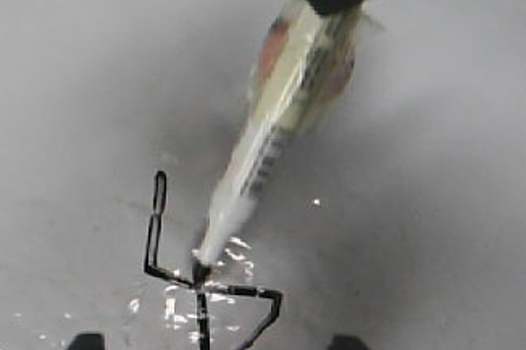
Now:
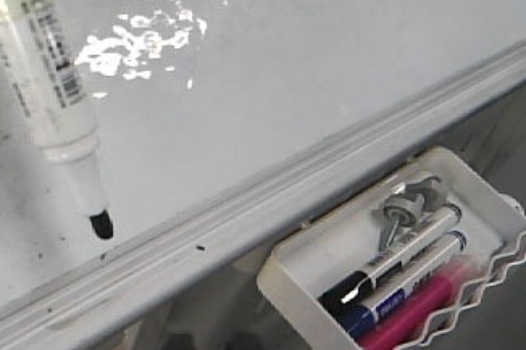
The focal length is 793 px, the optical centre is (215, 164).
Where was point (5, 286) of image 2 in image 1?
out of view
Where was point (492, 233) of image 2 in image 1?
out of view
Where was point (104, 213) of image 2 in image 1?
out of view
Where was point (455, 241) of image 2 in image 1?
out of view
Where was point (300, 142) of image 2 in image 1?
out of view
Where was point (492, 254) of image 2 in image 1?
out of view
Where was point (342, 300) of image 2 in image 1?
out of view
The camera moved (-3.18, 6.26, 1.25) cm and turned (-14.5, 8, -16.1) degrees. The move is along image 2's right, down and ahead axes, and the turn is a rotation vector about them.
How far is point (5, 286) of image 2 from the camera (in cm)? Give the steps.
Same point in image 1: out of view, so can't triangulate
Estimated depth ≈ 19.3 cm
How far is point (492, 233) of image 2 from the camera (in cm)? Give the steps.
Same point in image 1: out of view, so can't triangulate
Estimated depth ≈ 56.4 cm
